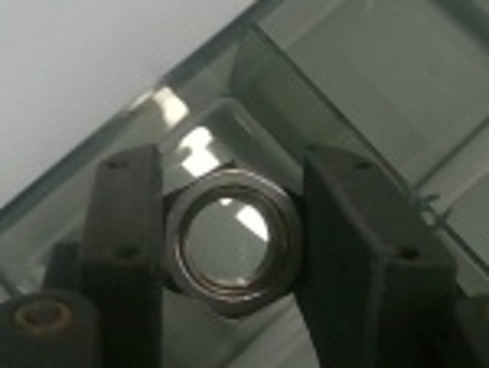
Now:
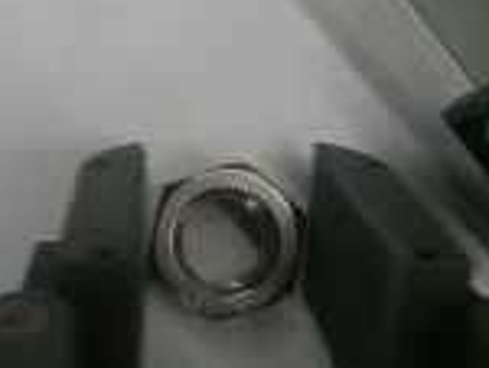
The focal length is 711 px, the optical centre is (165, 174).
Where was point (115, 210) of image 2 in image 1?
on the gripper
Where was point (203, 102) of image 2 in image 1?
out of view
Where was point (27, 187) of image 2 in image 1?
out of view
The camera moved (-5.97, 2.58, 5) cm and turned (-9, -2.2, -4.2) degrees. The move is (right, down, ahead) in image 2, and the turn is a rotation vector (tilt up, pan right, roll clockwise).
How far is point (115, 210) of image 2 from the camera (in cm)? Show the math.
Match in image 1: it moves with the camera, so can't triangulate
Estimated depth ≈ 8.1 cm
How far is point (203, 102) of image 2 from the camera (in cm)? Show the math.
Match in image 1: out of view, so can't triangulate
Estimated depth ≈ 11.3 cm
